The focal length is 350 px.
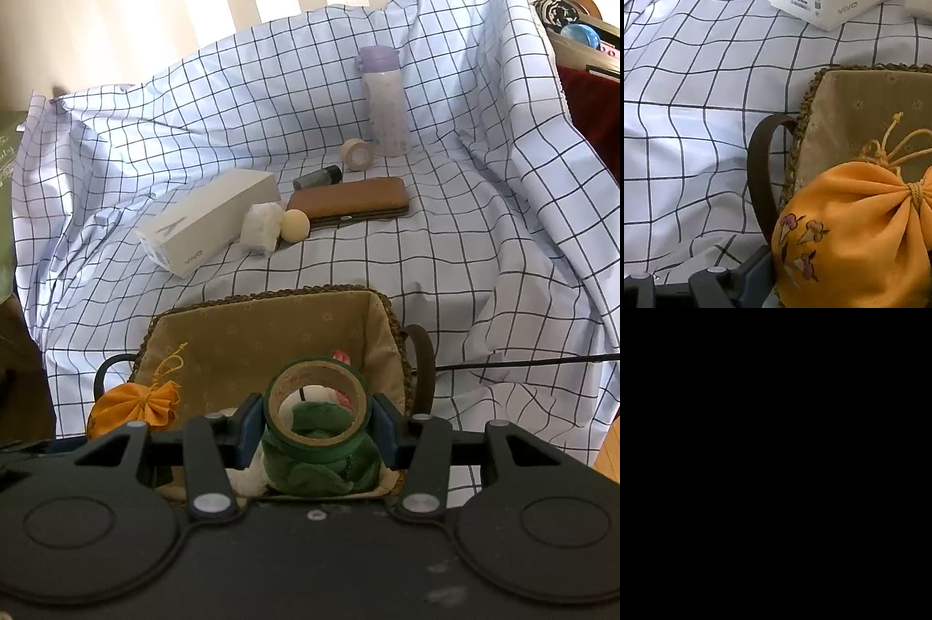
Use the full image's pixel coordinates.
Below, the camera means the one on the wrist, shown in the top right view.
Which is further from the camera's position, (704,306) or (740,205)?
(740,205)

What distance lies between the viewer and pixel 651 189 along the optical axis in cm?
31.8

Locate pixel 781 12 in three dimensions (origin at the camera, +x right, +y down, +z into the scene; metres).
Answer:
(-0.001, -0.144, 0.341)

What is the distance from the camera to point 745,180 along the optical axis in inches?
11.71

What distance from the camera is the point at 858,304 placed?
0.365ft

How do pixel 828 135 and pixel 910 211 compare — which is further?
pixel 828 135

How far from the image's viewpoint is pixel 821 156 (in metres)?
0.233

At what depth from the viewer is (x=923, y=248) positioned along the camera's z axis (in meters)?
0.116

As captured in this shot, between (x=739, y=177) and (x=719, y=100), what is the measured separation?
66mm

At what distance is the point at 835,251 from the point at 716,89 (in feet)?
0.701

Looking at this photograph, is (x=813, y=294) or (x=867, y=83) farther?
(x=867, y=83)

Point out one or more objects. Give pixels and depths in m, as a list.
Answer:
- checked sheet (696, 61): 0.322 m
- orange pouch (857, 250): 0.115 m

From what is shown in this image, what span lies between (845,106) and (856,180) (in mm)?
131

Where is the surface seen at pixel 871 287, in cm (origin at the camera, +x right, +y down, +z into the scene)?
(3.1, 4.6, 11.1)

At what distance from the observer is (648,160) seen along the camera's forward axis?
32.1 centimetres

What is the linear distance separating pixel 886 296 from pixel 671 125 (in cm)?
24.8

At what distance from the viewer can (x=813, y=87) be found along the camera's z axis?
243mm

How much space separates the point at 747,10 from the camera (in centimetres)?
35.5
